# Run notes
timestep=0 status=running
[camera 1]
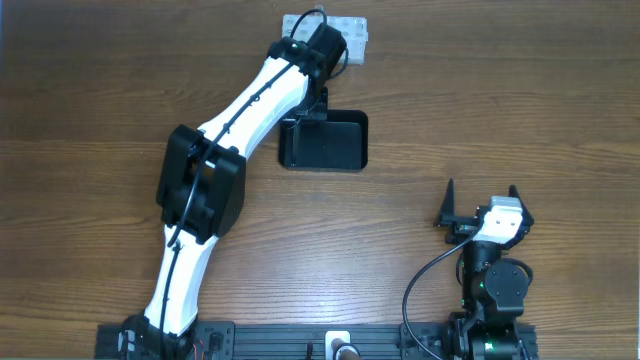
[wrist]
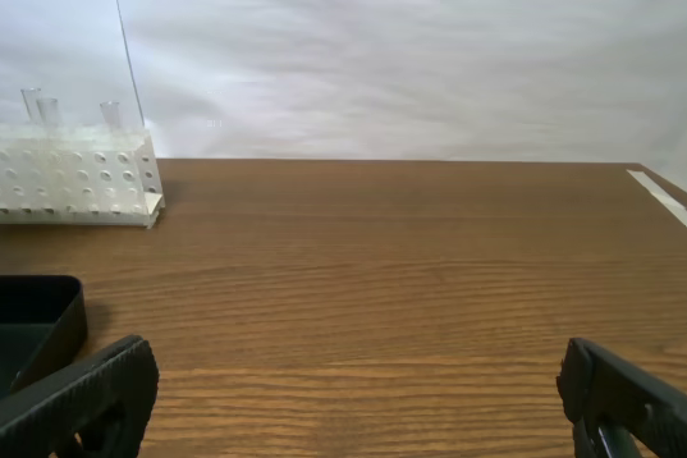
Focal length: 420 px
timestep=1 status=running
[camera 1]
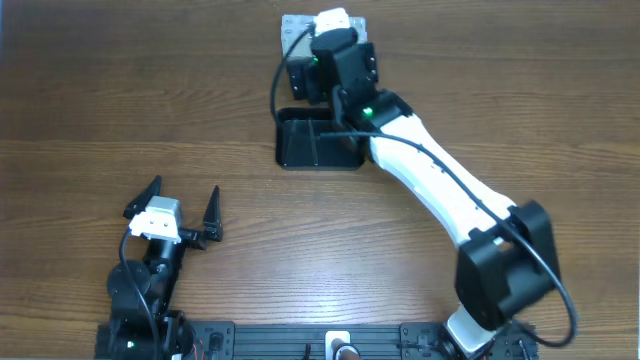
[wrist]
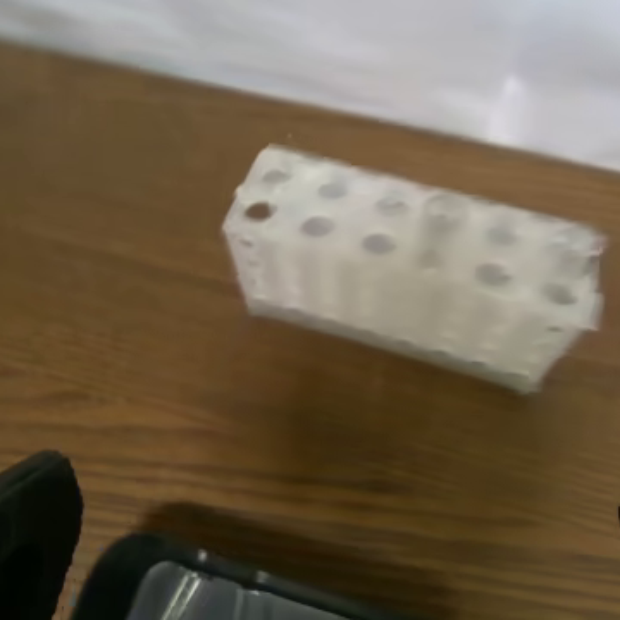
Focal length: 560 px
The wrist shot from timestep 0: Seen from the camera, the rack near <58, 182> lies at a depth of 41.1cm.
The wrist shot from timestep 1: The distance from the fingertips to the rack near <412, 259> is 18.0cm.
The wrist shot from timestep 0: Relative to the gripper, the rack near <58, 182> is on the left.
